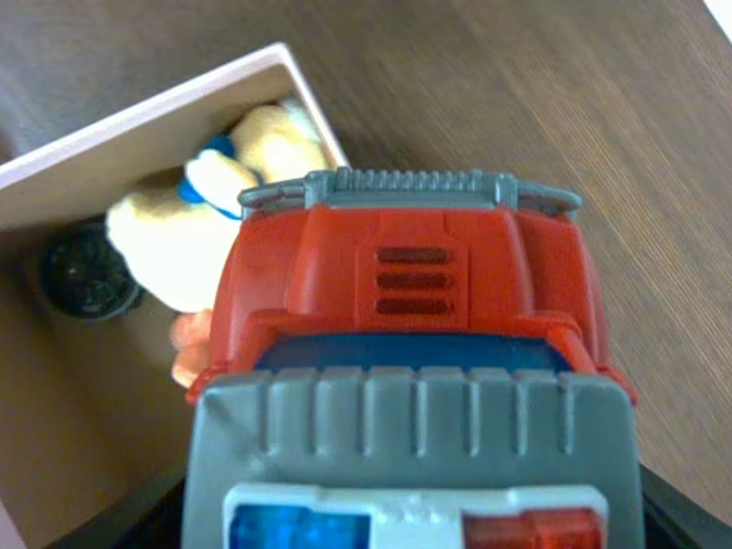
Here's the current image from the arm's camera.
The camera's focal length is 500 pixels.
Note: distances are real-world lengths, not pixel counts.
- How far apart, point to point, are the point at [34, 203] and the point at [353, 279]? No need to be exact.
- Roughly 22 centimetres.
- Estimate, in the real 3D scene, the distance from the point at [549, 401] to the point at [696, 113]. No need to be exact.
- Roughly 35 centimetres.
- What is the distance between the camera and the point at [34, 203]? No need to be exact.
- Roughly 23 centimetres.
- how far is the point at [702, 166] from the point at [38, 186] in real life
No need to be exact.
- Roughly 38 centimetres.
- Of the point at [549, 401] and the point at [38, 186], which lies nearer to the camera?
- The point at [549, 401].
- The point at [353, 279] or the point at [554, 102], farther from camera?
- The point at [554, 102].
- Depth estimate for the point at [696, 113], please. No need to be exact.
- Roughly 32 centimetres.
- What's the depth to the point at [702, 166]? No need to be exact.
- Roughly 31 centimetres.
